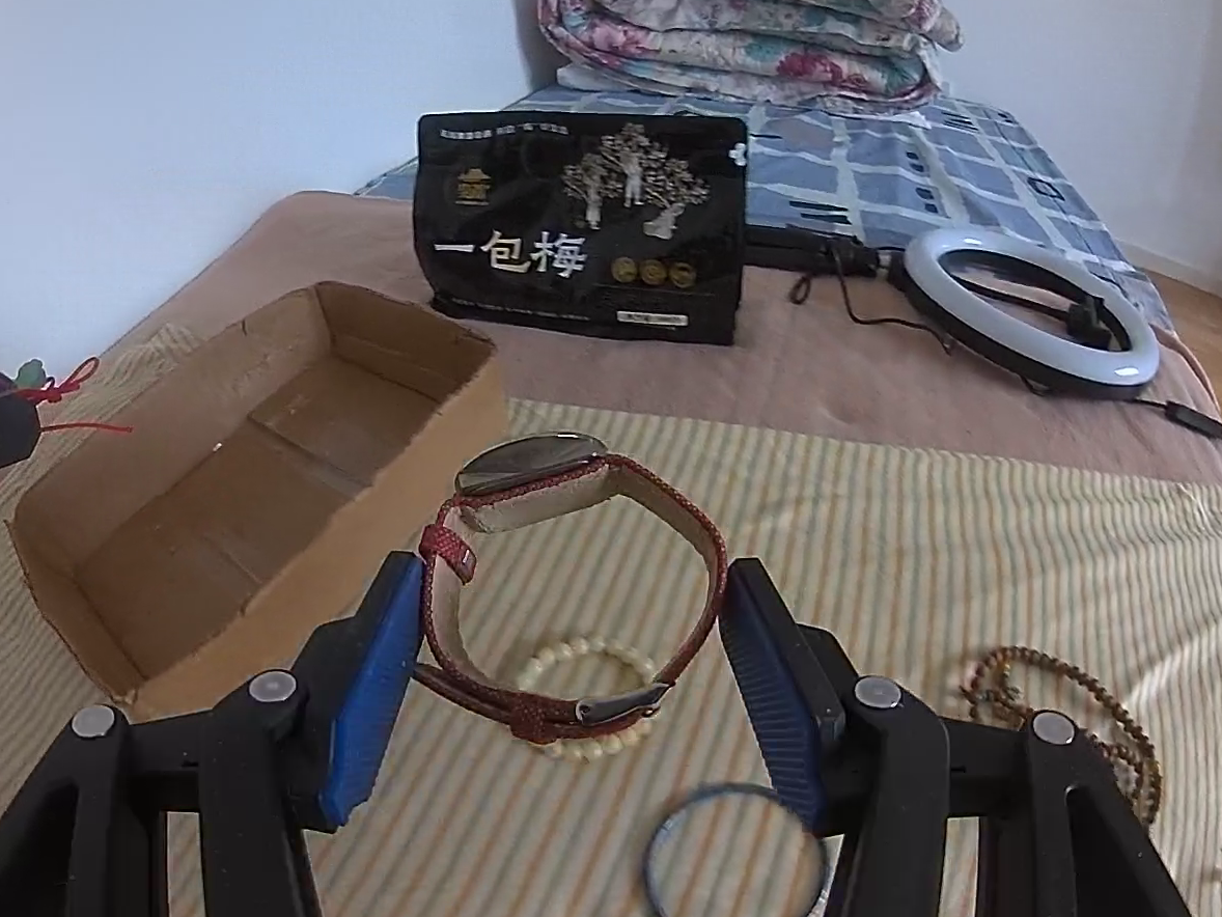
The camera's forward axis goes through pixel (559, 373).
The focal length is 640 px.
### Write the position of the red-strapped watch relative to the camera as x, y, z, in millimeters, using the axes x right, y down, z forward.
(-7, 16, 126)

